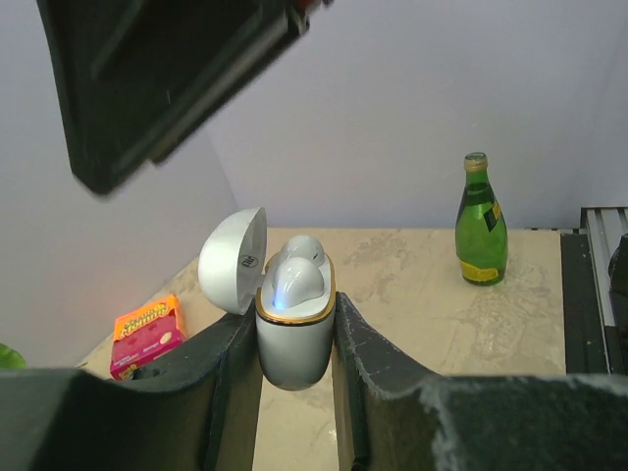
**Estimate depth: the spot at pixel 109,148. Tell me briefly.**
Along the camera's viewing axis, the spot at pixel 109,148 is 4.2 inches out.

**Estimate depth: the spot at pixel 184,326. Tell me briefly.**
Along the camera's viewing axis, the spot at pixel 184,326 is 24.8 inches out.

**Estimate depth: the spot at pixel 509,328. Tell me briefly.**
Along the camera's viewing axis, the spot at pixel 509,328 is 18.4 inches out.

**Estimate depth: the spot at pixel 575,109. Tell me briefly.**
Along the camera's viewing axis, the spot at pixel 575,109 is 21.5 inches out.

